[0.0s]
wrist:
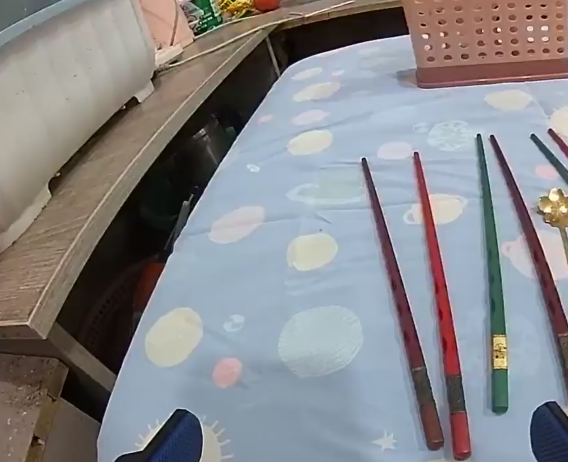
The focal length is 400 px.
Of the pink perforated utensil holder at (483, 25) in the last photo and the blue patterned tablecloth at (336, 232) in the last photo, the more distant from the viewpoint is the pink perforated utensil holder.
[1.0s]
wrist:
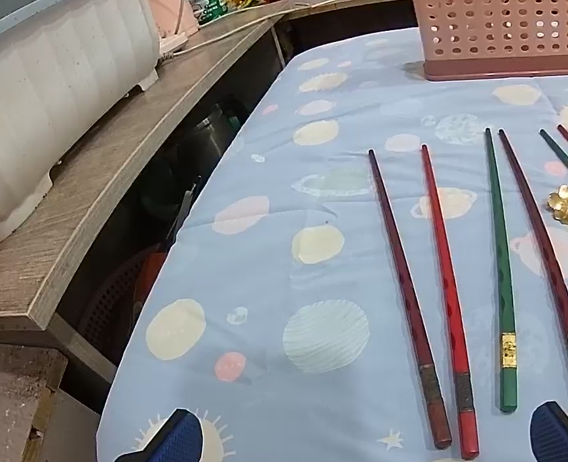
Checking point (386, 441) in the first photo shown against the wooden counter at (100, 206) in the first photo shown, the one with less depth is point (386, 441) in the first photo shown.
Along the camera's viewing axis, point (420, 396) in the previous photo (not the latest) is 16.5 centimeters out.
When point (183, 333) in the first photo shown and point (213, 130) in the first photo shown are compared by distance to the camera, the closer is point (183, 333) in the first photo shown.
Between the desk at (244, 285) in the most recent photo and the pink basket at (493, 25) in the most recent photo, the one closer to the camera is the desk.
